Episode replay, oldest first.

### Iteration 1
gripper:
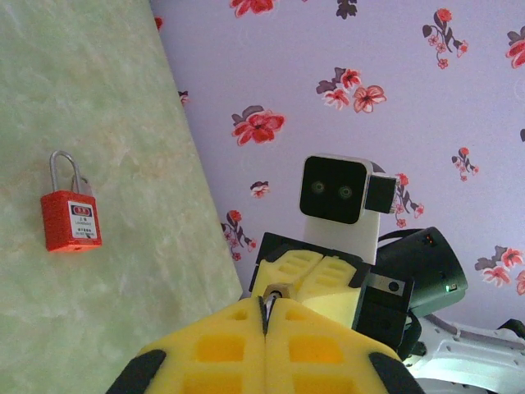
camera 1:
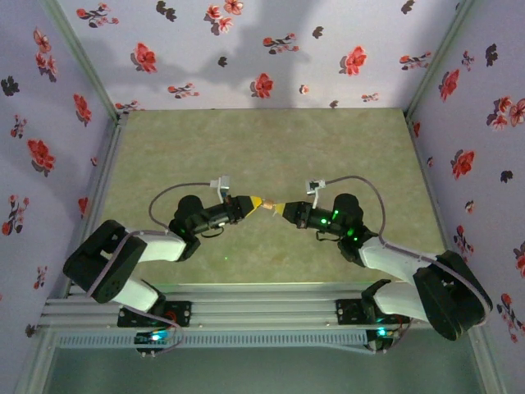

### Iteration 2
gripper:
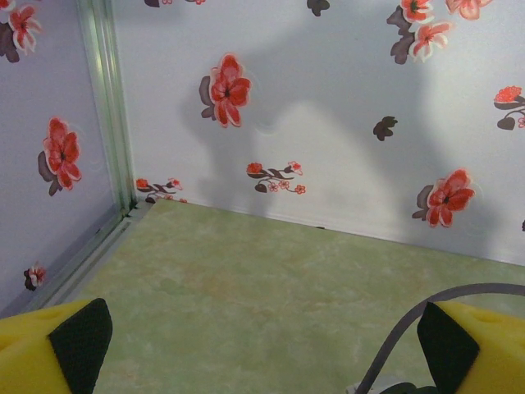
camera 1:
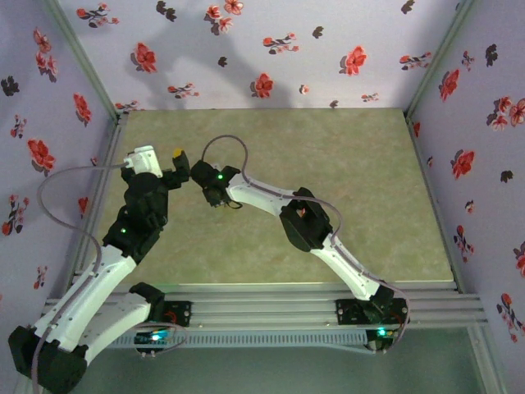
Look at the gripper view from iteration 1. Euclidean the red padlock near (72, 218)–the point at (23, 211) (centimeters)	3
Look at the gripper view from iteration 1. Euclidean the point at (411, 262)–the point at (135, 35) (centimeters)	54
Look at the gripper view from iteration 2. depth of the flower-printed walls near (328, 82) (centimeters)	50
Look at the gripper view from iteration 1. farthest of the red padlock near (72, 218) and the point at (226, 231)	point at (226, 231)
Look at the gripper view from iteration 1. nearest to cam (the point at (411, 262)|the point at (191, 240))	point at (411, 262)
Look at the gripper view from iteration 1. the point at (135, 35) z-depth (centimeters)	54
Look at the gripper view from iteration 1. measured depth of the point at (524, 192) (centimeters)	66
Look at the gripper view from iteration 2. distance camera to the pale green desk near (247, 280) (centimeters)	51
